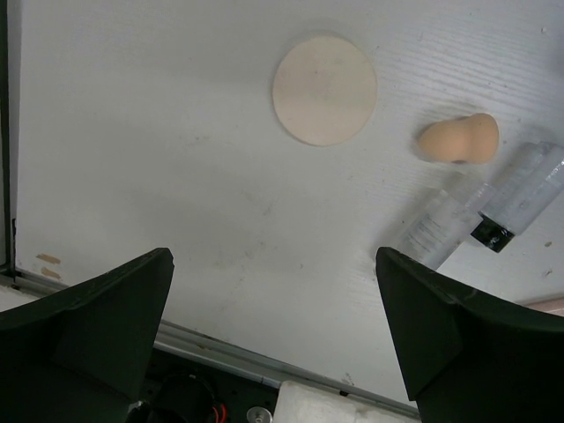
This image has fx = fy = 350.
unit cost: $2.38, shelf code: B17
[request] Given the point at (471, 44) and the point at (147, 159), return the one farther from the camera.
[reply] point at (147, 159)
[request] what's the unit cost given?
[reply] $2.38
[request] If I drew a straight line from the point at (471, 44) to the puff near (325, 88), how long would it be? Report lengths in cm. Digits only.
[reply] 12
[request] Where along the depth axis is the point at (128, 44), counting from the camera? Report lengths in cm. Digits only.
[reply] 32
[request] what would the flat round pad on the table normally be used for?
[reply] applying makeup
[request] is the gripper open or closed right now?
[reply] it's open
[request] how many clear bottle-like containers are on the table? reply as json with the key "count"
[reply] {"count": 2}
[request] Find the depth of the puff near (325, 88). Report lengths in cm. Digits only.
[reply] 29
